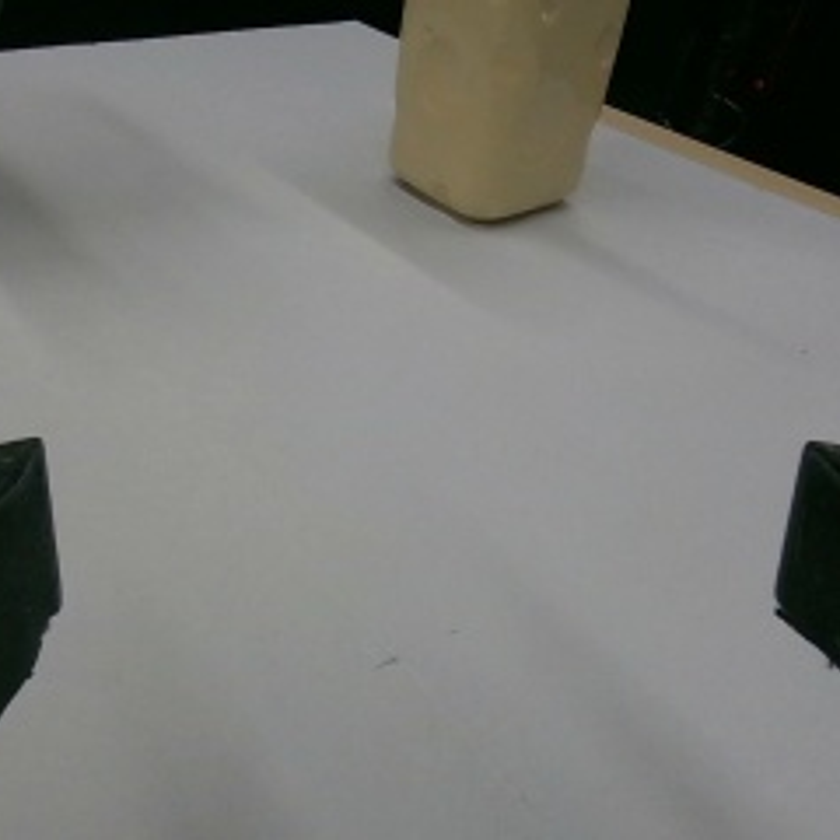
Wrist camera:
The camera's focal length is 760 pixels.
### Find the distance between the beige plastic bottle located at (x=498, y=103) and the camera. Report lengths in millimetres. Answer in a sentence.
The beige plastic bottle located at (x=498, y=103) sits 327 mm from the camera.

